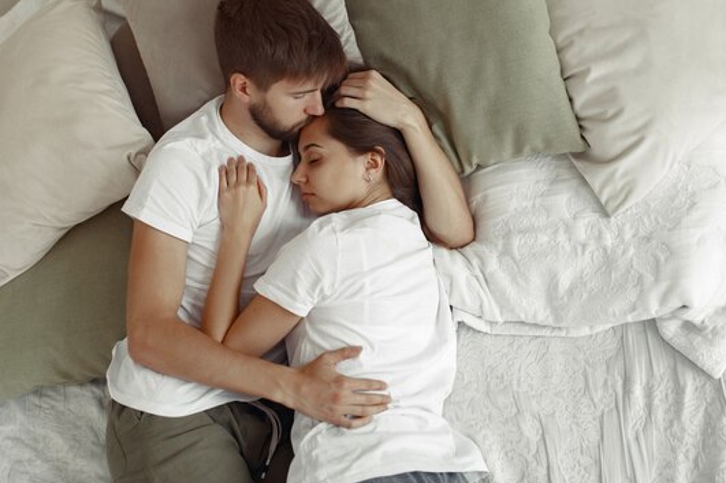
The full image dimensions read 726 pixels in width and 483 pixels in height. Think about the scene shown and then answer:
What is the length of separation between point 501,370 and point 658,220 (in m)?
0.43

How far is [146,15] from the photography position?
60.3 inches

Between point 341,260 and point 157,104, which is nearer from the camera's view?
point 341,260

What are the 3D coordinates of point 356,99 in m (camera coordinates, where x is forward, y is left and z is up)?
(1.47, 0.01, 0.28)

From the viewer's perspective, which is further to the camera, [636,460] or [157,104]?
[157,104]

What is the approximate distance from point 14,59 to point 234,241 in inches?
26.9

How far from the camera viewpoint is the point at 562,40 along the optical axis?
5.17 ft

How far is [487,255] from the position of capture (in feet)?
5.10

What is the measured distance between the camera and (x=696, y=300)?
1.42 meters

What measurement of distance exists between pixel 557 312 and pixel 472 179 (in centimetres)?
35

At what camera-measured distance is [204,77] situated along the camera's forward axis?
5.09 feet

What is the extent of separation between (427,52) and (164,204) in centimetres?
61

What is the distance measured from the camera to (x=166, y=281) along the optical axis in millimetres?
1376

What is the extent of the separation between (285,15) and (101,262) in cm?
63

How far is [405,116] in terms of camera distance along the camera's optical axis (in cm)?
150

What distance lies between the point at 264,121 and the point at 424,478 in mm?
716

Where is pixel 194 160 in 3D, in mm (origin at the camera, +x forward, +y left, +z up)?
(1434, 321, 154)

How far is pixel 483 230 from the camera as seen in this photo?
5.22ft

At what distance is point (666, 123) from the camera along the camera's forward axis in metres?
1.47

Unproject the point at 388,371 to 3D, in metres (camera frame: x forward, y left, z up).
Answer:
(1.35, -0.05, -0.23)
